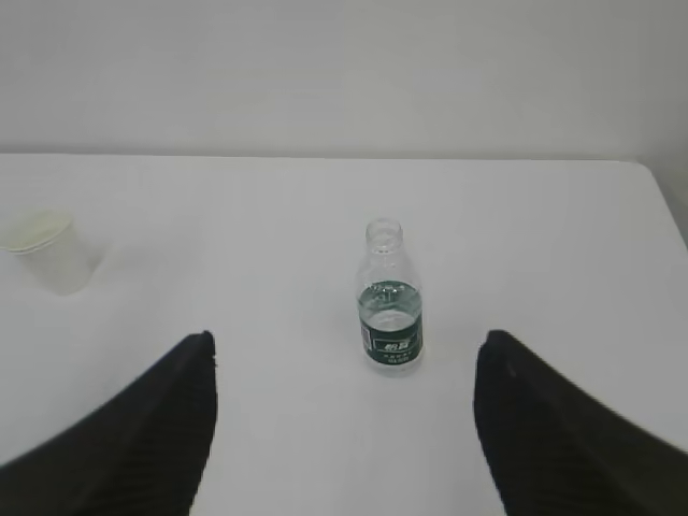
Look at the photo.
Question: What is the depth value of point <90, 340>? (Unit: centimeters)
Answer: 58.1 cm, roughly.

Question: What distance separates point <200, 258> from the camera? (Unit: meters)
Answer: Its depth is about 0.664 m.

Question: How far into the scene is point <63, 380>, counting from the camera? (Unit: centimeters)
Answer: Somewhere near 54.5 cm.

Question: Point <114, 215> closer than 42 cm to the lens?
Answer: No

